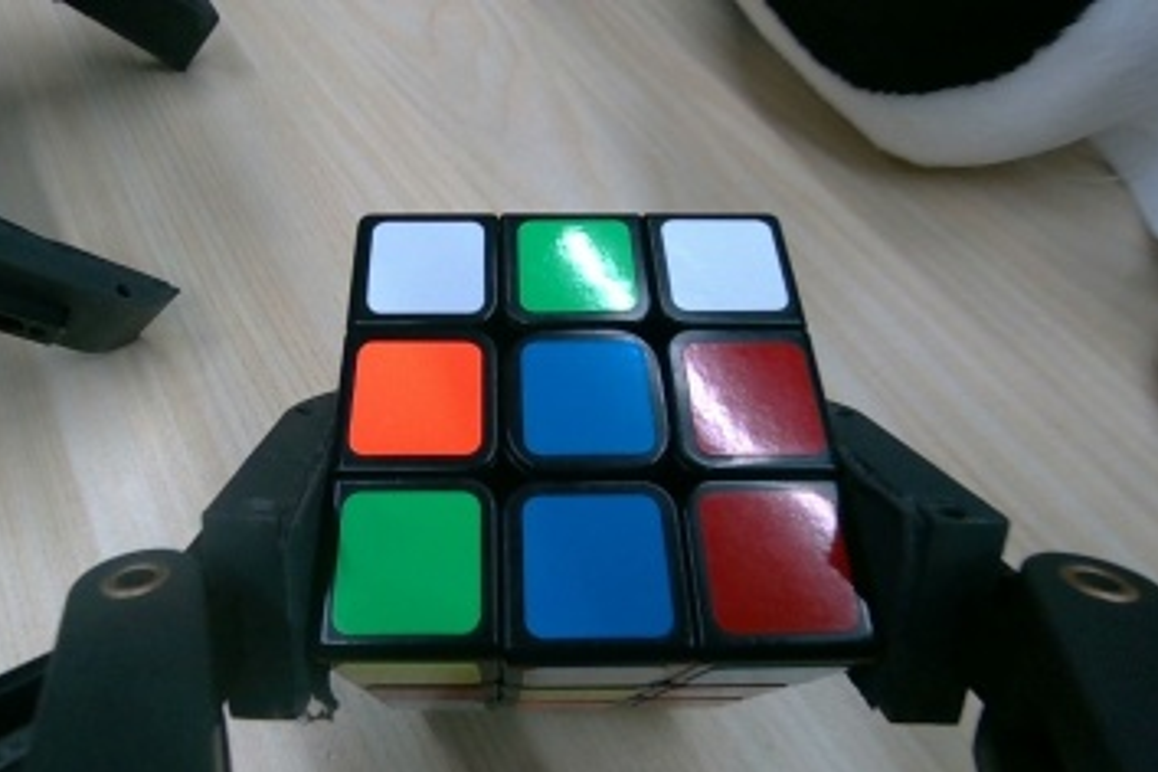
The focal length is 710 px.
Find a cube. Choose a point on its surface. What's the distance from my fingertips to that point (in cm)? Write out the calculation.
Where the fingertips would meet: pixel (558, 433), depth ~ 11.2 cm
Cube: pixel (580, 443), depth ~ 7.4 cm
Ahead = object depth - fingertip depth = 7.4 - 11.2 = -3.8 cm
Right of the fingertips ~ -0.1 cm
Down from the fingertips ~ -0.1 cm
Straight-line distance = sqrt(ahead**2 + right**2 + down**2) = sqrt((-3.8)**2 + (-0.1)**2 + (-0.1)**2) = 3.8 cm
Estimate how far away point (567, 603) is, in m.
0.07
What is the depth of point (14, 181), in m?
0.19
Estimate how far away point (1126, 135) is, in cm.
19.0
